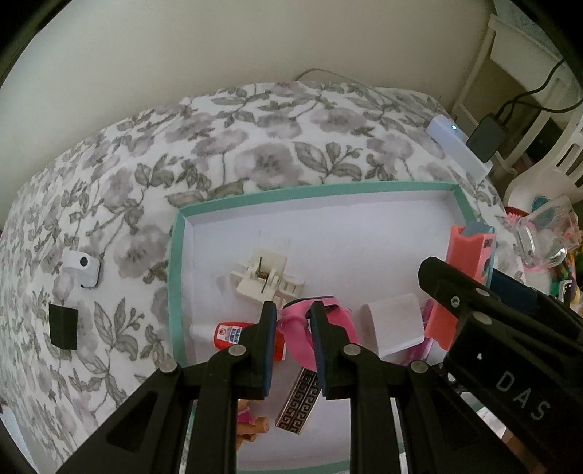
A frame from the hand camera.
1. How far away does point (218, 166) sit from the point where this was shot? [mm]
232 millimetres.
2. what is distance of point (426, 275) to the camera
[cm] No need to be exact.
10 centimetres.
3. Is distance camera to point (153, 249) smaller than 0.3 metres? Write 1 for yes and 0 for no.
1
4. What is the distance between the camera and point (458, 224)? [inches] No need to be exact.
8 inches.
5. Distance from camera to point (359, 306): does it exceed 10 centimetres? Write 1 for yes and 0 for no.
1
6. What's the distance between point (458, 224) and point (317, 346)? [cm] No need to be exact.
22 centimetres.
